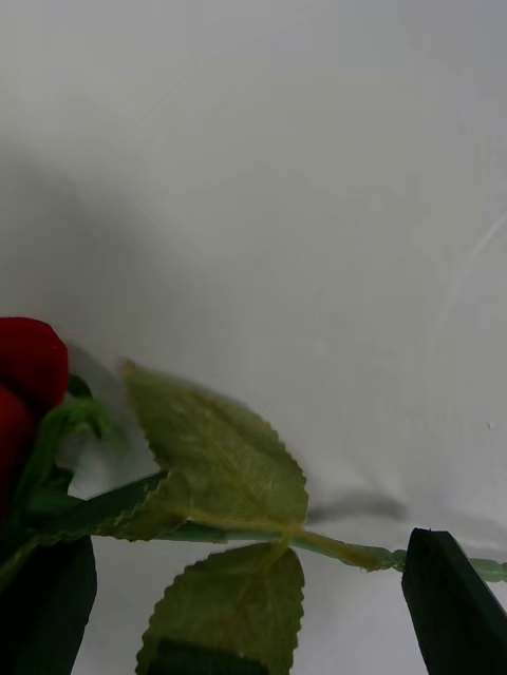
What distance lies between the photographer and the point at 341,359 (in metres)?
0.10

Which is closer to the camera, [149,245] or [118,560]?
[149,245]

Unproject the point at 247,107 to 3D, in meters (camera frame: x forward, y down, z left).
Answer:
(0.091, -0.051, 0.001)

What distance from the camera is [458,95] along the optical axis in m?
0.09

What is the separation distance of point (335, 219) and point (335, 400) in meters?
0.04

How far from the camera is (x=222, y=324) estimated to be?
0.342 feet

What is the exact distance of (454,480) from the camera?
0.363ft

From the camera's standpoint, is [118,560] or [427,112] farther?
[118,560]

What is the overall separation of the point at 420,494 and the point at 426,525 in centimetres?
1.0

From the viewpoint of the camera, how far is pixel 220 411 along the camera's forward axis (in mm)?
110

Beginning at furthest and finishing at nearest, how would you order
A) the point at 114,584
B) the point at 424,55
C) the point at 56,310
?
the point at 114,584
the point at 56,310
the point at 424,55

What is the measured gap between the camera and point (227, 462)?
11.1 centimetres

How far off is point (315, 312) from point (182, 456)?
2.05 inches

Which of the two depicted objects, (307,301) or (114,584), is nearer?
(307,301)

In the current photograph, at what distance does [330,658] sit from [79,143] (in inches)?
6.53

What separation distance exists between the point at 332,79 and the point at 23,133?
71mm

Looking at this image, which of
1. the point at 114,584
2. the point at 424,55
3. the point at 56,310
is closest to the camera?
the point at 424,55

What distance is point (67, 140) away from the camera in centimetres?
9.6

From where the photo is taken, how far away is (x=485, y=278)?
0.10 meters

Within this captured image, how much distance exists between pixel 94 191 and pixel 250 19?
2.00 inches

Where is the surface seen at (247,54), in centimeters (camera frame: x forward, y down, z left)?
(8.8, -6.1, 0.1)

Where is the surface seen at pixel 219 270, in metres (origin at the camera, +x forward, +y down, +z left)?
(0.101, -0.016, 0.008)

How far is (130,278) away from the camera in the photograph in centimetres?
10.3
